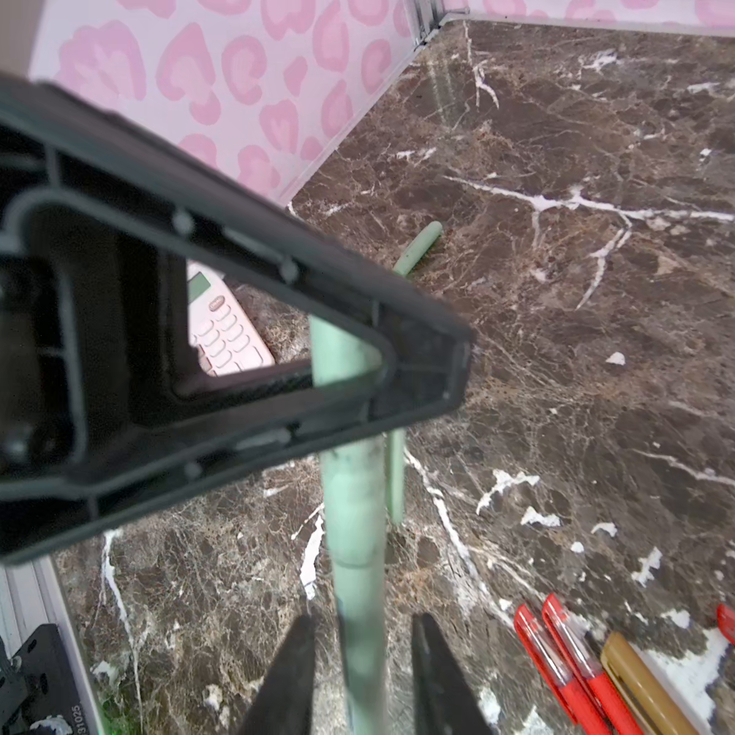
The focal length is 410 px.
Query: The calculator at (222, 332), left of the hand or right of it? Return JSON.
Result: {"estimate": "left"}
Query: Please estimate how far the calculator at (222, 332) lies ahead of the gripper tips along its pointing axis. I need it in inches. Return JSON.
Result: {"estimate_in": 12.0}
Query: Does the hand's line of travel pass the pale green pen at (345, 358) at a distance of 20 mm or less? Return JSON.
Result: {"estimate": false}
